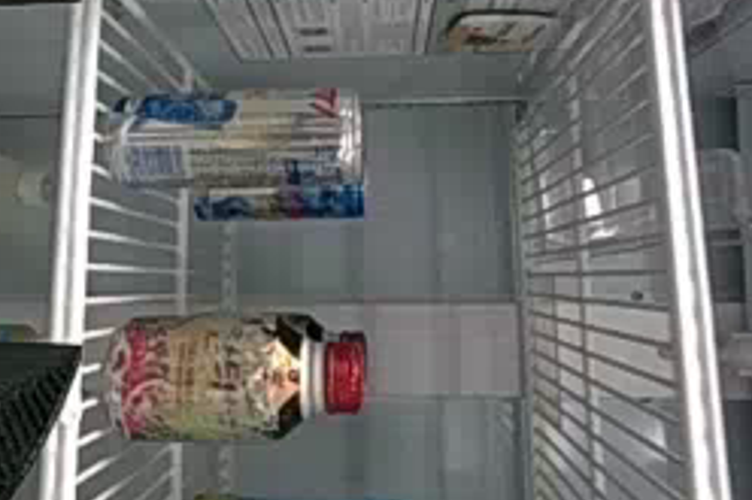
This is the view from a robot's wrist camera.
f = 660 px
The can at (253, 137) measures 5.0 cm across.
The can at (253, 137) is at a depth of 33.9 cm.
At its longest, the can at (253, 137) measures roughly 13.1 cm.
